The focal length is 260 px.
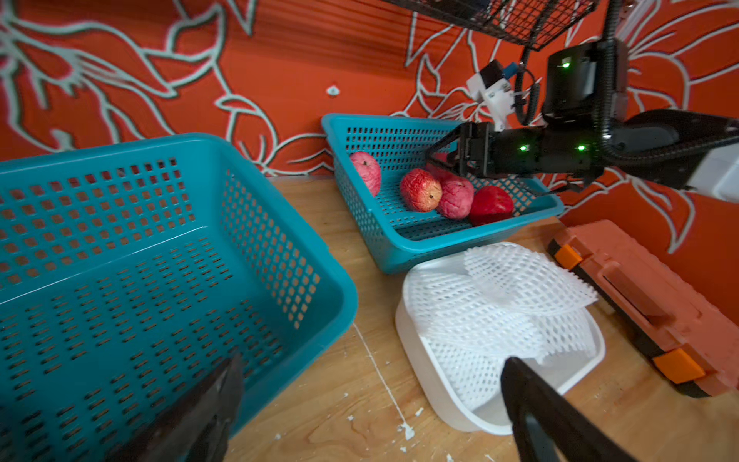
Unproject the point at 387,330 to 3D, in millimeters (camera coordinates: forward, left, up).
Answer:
(311, -16, -121)

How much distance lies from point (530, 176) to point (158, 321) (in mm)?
449

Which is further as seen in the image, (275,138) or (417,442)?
(275,138)

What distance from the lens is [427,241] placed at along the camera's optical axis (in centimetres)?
27.7

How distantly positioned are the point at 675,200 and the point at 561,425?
701 millimetres

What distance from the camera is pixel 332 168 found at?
50.0 centimetres

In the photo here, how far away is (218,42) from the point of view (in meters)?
0.308

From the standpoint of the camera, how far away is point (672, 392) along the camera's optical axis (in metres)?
0.367

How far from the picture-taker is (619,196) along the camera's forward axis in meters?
0.577

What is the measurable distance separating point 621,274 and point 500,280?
1.151 feet

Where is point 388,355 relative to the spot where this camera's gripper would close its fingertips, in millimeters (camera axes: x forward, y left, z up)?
(197, -17, -89)

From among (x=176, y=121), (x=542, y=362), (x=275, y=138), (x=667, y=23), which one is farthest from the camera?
(x=667, y=23)

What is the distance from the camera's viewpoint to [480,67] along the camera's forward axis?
49.2 cm

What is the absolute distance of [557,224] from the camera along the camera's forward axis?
595 mm

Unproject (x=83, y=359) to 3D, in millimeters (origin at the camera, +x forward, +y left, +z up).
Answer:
(216, 243, -107)

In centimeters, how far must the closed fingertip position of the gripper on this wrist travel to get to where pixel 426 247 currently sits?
18.5

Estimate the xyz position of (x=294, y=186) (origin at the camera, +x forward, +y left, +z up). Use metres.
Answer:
(0.434, 0.133, 0.057)

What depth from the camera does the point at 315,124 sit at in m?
0.431

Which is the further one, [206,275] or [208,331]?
[206,275]

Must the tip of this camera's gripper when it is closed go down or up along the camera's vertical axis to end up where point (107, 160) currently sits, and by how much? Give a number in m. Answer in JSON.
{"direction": "up", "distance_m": 0.104}

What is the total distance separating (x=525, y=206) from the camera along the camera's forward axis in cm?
47.0

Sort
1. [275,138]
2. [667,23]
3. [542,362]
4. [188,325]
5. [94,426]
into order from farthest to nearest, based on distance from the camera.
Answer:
[667,23] → [275,138] → [542,362] → [188,325] → [94,426]

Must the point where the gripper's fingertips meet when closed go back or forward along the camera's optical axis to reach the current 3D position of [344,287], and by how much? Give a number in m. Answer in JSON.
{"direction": "forward", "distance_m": 0.118}

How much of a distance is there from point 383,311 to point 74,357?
285mm

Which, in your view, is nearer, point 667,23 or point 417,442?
point 417,442

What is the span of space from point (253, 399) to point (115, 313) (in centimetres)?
19.7

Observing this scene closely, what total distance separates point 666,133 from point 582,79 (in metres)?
0.085
